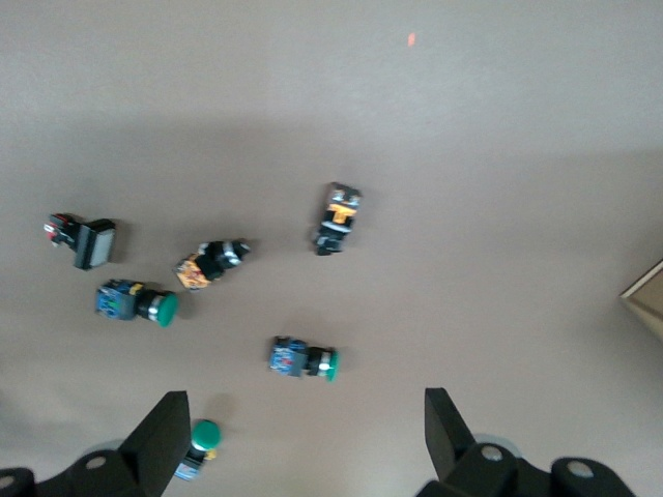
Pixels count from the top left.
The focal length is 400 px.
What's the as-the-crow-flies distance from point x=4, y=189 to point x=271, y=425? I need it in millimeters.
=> Estimated: 410 millimeters.
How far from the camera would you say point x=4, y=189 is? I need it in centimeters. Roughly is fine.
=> Maybe 42 centimeters.
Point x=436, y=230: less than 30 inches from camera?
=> Yep.
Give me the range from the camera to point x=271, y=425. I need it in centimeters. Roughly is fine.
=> Estimated at 53 centimeters.
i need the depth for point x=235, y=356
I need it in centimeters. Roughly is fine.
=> That's 49 centimeters.
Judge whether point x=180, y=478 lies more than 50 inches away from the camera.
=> Nope.
